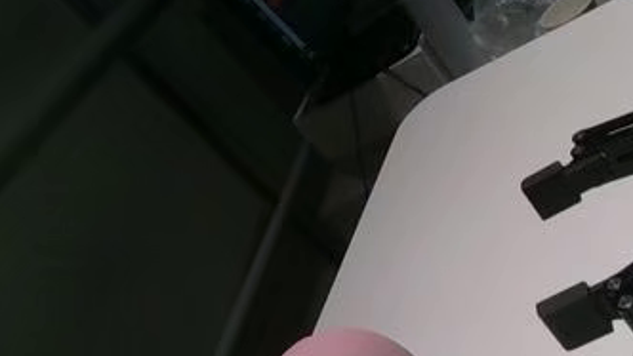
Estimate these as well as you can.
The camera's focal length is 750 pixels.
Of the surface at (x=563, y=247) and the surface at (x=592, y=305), the surface at (x=563, y=247) is lower.
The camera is 10.5 in above the table.
